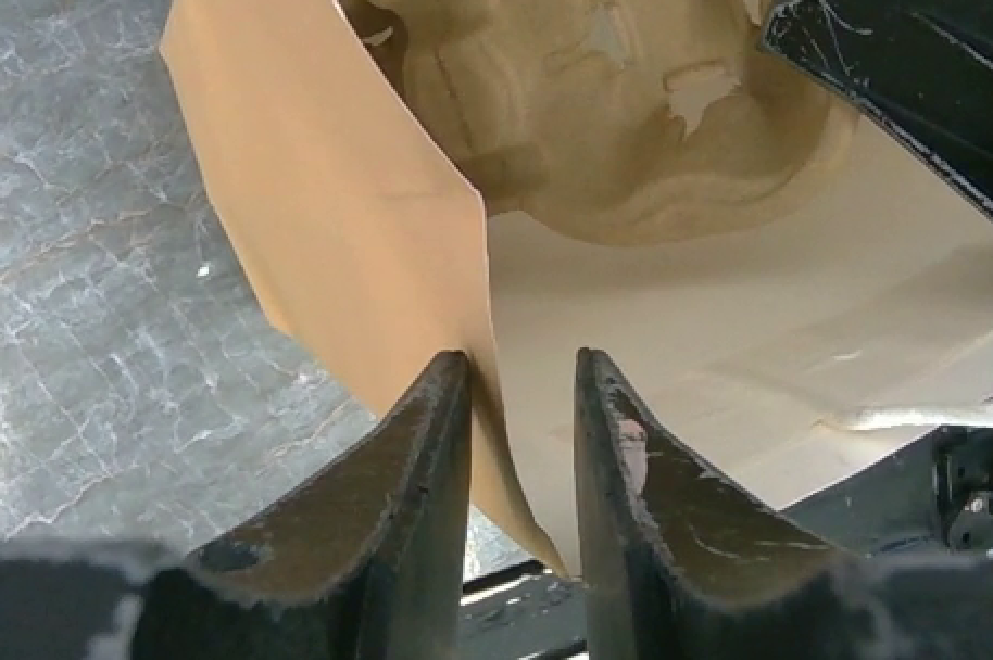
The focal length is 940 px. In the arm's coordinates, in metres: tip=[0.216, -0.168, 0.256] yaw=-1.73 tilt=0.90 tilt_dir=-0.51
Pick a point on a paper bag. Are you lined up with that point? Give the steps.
Paper bag: pixel (872, 302)
Spot straight below the gripper: (275, 268)
Gap right in the picture ≈ 0.096 m
Gap up in the picture ≈ 0.002 m
Picture right, in the arm's axes = (cos(yaw), sin(yaw)) = (cos(-1.73), sin(-1.73)) = (-0.159, -0.987)
Picture up, in the arm's axes = (-sin(yaw), cos(yaw)) = (0.987, -0.159)
Move = gap right × picture right + gap up × picture up = 0.096 × (-0.159, -0.987) + 0.002 × (0.987, -0.159) = (-0.013, -0.095) m
New position = tip + move = (0.216, -0.168) + (-0.013, -0.095) = (0.203, -0.263) m
Length of the move = √((-0.013)² + (-0.095)²) = 0.096 m
Lined up (within 0.02 m)? 0.096 ≥ 0.02, so no
